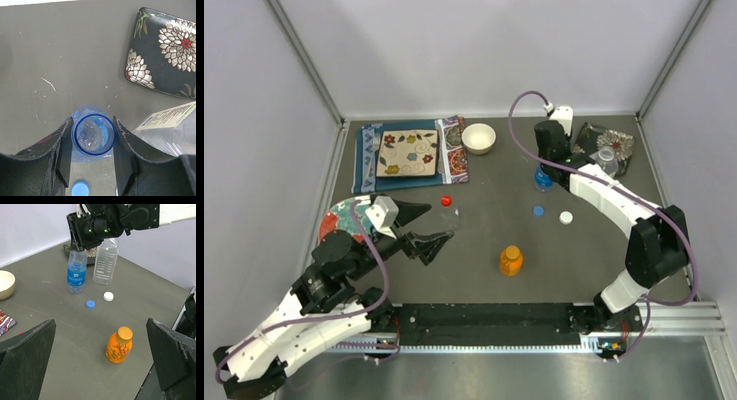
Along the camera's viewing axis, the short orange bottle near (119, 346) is 40.7 centimeters out.
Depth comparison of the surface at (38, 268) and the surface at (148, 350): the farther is the surface at (38, 268).
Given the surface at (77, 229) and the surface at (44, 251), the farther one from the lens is the surface at (44, 251).
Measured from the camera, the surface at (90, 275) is 73.3 centimeters away.
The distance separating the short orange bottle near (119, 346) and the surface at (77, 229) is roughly 32.0 centimeters.
